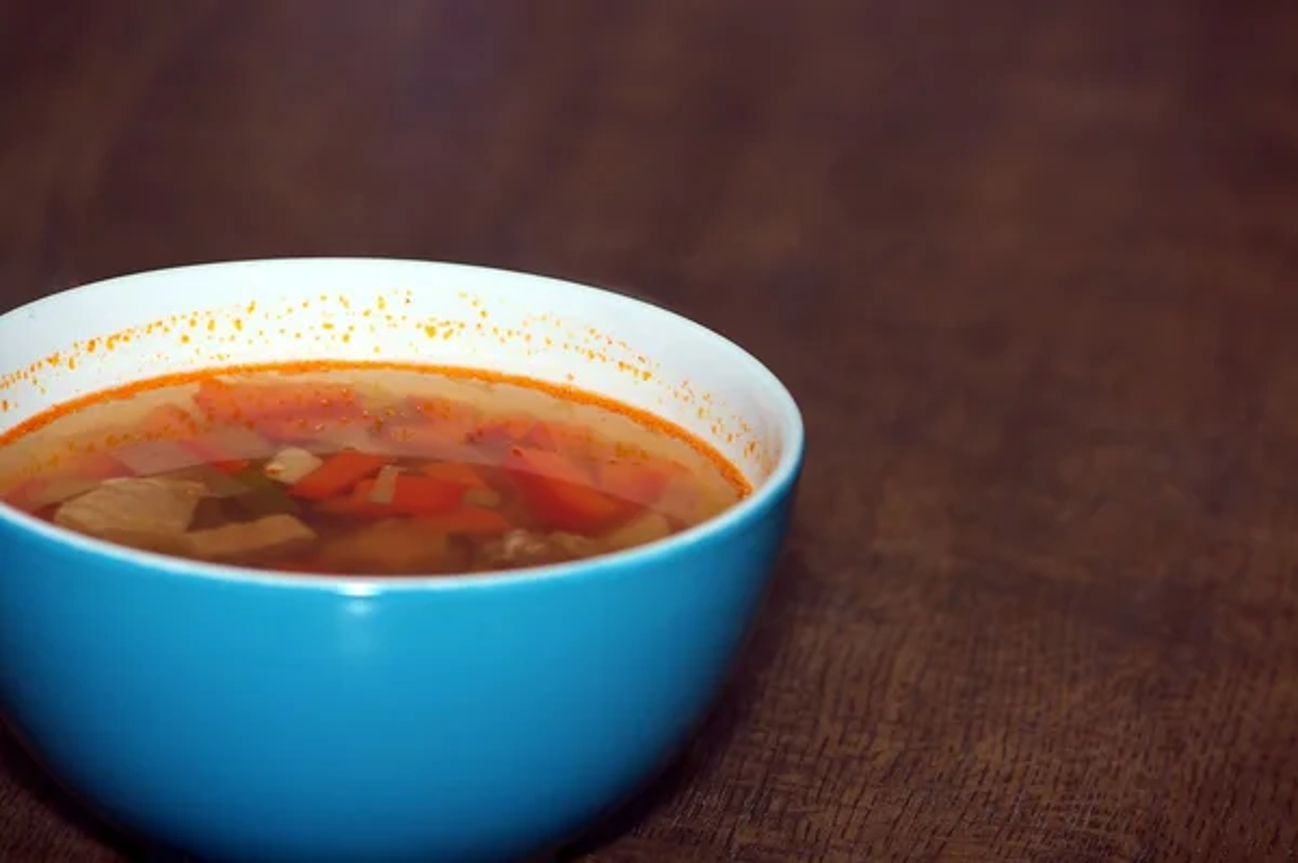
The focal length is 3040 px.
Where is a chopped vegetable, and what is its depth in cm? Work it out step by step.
Pixel: (133, 509)
Edges: (55, 518), (202, 496)
Size in the image = sqrt((202 - 55)^2 + (518 - 496)^2) = 149 px
Real size: about 2.4 cm
Distance from the camera = focal length * real size / size in the image = 3040 * 2.4 / 149 = 49.0 cm
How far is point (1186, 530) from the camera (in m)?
0.639
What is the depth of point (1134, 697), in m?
0.565
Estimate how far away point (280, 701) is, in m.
0.441
